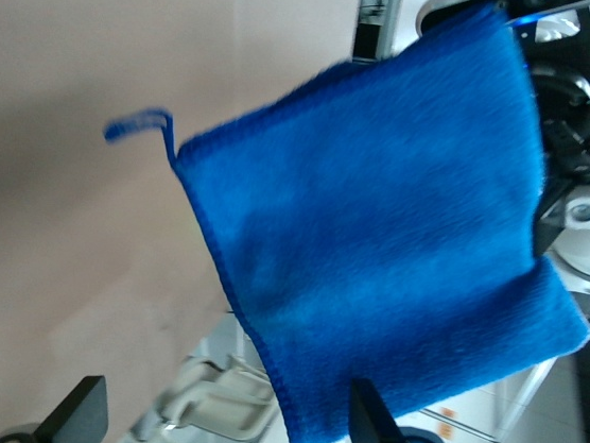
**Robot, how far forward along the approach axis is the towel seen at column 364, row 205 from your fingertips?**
1.4 centimetres

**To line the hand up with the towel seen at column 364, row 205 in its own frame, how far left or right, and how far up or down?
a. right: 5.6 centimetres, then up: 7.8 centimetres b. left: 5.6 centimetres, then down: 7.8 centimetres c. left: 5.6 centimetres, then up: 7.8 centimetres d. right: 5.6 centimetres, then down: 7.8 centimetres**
a.

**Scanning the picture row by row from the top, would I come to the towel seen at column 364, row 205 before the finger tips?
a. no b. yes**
b.

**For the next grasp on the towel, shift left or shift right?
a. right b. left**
a.

